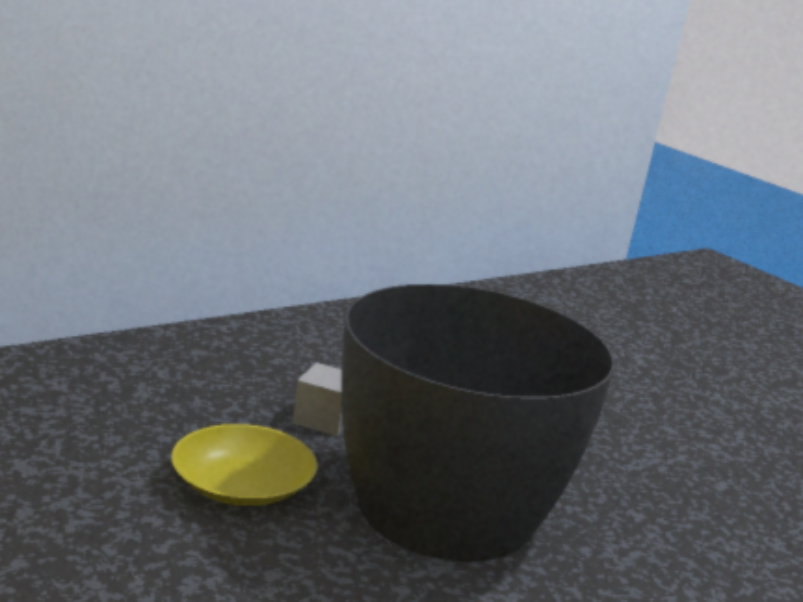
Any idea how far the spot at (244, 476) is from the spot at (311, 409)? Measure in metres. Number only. 0.101
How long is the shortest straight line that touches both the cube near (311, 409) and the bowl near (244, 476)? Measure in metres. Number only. 0.055
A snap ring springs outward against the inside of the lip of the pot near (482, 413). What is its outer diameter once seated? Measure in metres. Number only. 0.182
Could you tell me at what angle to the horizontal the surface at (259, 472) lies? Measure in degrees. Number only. 1
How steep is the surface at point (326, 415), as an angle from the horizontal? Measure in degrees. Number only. 90
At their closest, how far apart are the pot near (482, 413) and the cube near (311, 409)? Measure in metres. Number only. 0.042
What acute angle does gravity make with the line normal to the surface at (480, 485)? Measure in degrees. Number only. 79
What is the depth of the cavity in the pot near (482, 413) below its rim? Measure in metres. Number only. 0.134
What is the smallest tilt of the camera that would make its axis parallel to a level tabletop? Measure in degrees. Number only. 21
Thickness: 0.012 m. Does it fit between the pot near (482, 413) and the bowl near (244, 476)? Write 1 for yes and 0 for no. 1
